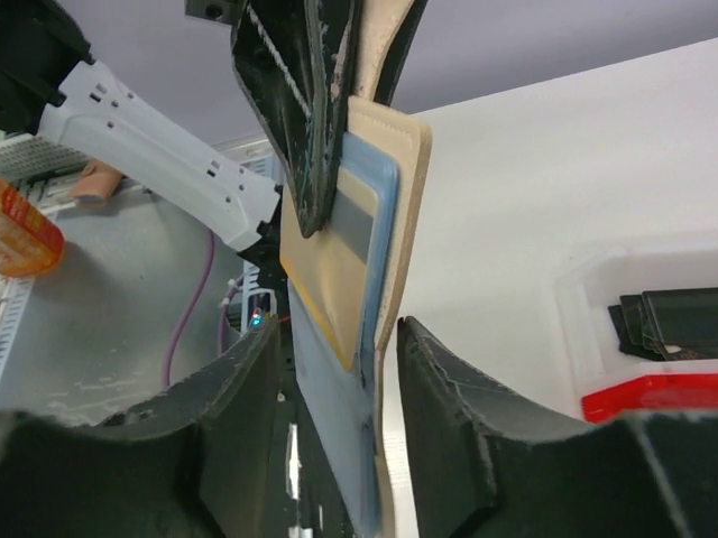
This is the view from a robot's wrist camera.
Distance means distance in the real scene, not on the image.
the spot at (277, 311) to the spot at (508, 21) straight line ... 49 cm
the spot at (282, 385) distance to camera ... 51 cm
the spot at (645, 216) depth from viewpoint ... 54 cm
more distant of the spot at (508, 21) / the spot at (277, 311) ... The spot at (508, 21)
farther one between the spot at (203, 204) and the spot at (180, 349) ... The spot at (180, 349)
